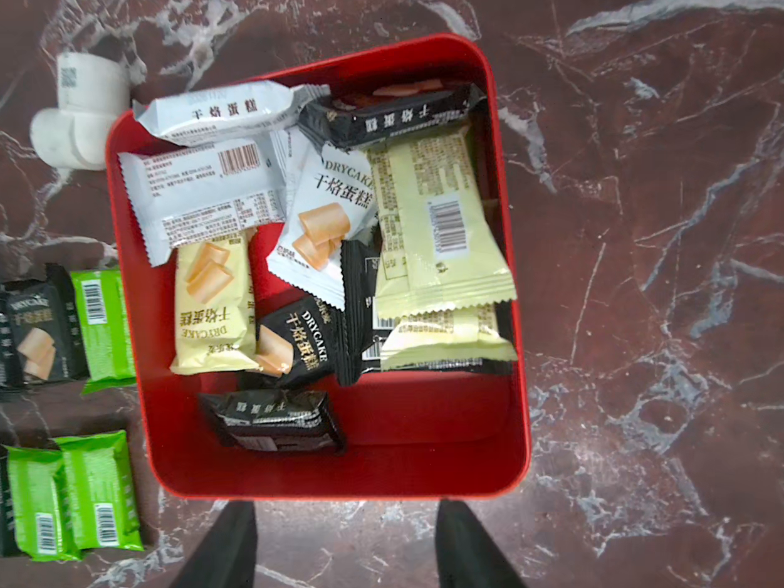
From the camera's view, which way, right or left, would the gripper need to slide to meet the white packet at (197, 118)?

left

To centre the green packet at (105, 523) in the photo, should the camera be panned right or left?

left

